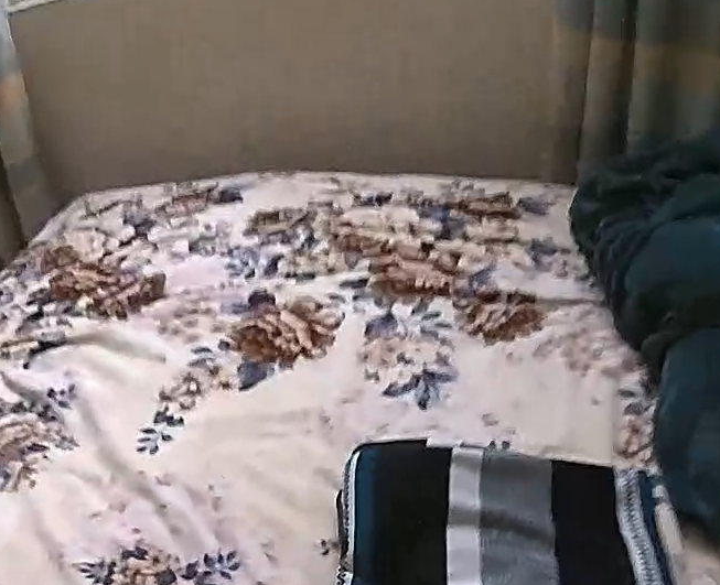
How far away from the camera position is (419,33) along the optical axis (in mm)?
1427

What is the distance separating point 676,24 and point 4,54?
148.4 centimetres

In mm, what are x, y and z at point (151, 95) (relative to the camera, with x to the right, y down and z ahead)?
(-491, -504, 1554)

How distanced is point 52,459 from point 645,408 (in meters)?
0.730

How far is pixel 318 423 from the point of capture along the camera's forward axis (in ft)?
2.548

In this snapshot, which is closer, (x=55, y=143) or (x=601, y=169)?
(x=601, y=169)

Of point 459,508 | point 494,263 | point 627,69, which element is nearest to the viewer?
point 459,508

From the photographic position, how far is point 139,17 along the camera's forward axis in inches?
57.36

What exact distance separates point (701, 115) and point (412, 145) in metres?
0.655

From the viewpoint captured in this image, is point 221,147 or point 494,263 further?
point 221,147

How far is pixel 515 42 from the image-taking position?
140.8cm

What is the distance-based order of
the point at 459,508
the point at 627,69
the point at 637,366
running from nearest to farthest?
1. the point at 459,508
2. the point at 637,366
3. the point at 627,69

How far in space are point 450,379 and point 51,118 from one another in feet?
4.305

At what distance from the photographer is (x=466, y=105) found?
149.3 centimetres

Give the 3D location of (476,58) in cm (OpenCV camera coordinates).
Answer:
(24.9, -53.4, 143.7)

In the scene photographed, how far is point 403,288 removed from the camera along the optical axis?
101.6 cm

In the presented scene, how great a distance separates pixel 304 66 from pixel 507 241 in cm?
67.9

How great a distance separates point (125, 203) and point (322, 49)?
0.544m

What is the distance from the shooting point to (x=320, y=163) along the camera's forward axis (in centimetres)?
160.6

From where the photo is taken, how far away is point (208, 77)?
152.0 centimetres

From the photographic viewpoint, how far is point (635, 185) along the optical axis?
0.959 metres

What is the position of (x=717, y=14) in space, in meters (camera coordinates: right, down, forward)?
(0.717, -0.638, 1.201)
